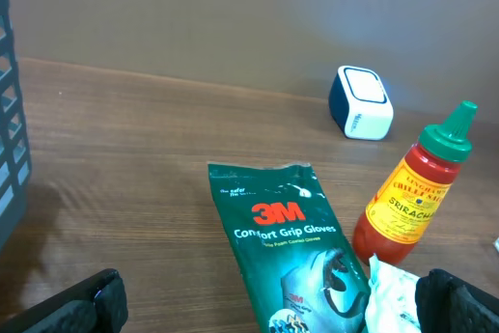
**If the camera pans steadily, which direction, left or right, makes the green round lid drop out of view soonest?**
Left.

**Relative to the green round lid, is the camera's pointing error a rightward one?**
No.

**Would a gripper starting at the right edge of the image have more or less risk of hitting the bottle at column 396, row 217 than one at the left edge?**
More.

